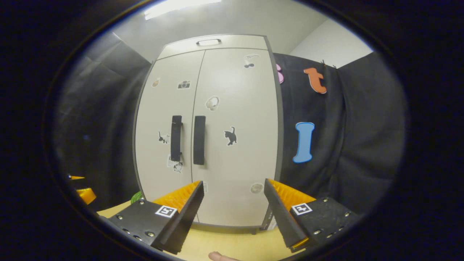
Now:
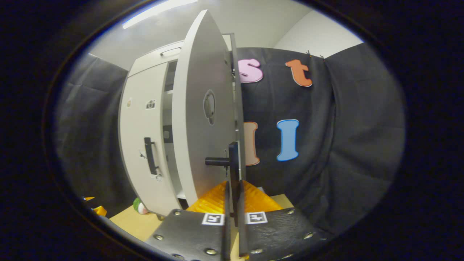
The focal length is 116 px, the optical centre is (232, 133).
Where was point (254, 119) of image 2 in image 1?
hidden
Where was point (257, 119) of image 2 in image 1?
hidden
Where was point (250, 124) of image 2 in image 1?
hidden
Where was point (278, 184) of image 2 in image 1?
hidden
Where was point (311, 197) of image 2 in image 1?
hidden
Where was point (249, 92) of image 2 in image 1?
hidden
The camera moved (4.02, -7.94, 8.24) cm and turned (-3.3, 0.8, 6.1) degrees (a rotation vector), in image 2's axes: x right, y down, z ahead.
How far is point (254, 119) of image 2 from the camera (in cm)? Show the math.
Match in image 1: hidden, so can't triangulate
Depth ~ 71.5 cm
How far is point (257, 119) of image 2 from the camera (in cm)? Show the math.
Match in image 1: hidden, so can't triangulate
Depth ~ 71.1 cm
